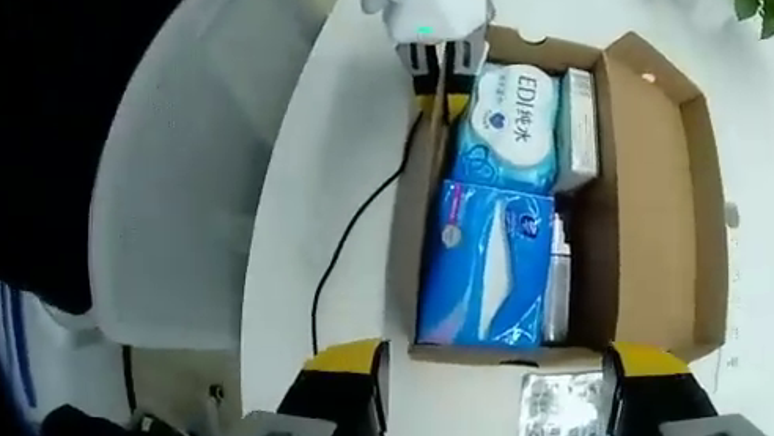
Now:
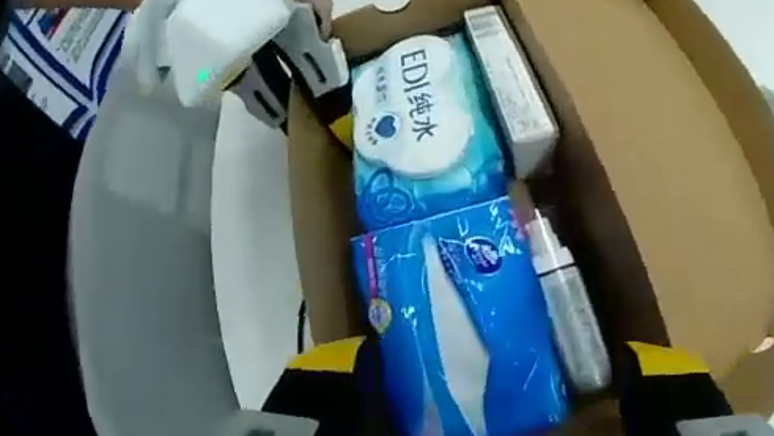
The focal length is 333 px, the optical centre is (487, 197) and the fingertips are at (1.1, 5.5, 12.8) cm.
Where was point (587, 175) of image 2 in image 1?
[602, 207]
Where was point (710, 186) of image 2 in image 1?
[665, 245]
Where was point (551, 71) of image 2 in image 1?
[610, 138]
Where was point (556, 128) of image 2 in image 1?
[597, 172]
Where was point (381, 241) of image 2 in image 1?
[468, 191]
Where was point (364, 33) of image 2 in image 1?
[503, 46]
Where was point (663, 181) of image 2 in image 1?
[640, 229]
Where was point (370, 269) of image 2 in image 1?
[453, 205]
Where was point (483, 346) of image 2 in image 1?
[508, 283]
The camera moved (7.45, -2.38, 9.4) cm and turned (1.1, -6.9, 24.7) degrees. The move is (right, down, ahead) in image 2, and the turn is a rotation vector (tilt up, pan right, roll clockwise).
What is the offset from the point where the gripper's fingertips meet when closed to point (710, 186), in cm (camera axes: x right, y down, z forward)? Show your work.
Match in image 1: (665, 245)
Lens distortion: too large to triangulate
Depth ≈ 16.5 cm
Right of the camera ≈ 13.1 cm
Down from the camera ≈ -0.7 cm
From the fingertips = (right, down, depth) − fingertips = (13.1, -0.7, 16.5) − (1.1, 5.5, 12.8) = (12.0, -6.2, 3.7) cm
Between the fingers? no
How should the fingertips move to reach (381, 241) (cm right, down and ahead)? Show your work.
Match in image 1: (468, 191)
Lens distortion: small
With the camera's turn undone = (468, 191) rotated by (-1.1, 6.9, -24.7) degrees = (508, 197)
Parallax in x = 508 − 381 = 127 px
Pixels from centre = 508 − 487 = 21 px
Depth = (focal length × move right − pixels from centre × move ahead) ÷ parallax = (333 × 7.45 − 21 × 9.4) ÷ 127 = (2480.85 − 197.4) ÷ 127 = 2283.45 ÷ 127 = 18.0 cm
Right of the camera ≈ -6.0 cm
Down from the camera ≈ 2.5 cm
From the fingertips = (right, down, depth) − fingertips = (-6.0, 2.5, 18.0) − (1.1, 5.5, 12.8) = (-7.1, -3.0, 5.2) cm
Between the fingers? no
